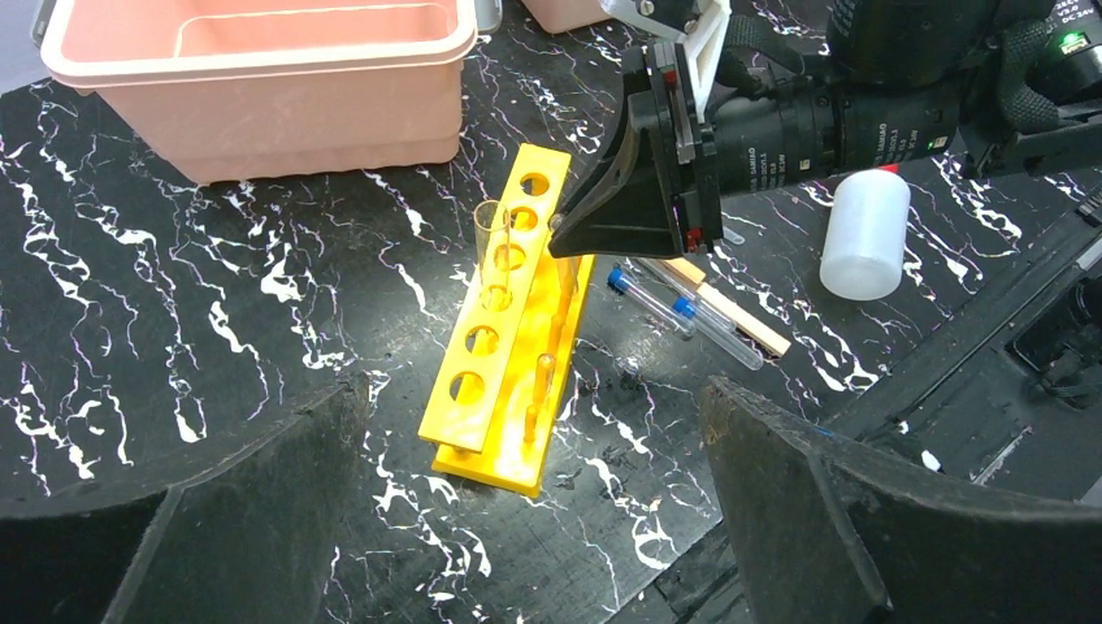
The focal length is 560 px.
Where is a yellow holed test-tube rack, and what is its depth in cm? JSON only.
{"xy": [491, 412], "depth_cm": 33.3}
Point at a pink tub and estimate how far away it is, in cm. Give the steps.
Position in the image: (261, 87)
Endpoints: (96, 92), (460, 92)
Span in pixels = 460 - 96 = 364 px
Real span: about 25.2 cm
Depth = focal length * real span / span in pixels = 560 * 25.2 / 364 = 38.8 cm
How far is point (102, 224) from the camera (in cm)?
48.1
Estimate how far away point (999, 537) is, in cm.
5.3
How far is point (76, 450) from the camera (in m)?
0.399
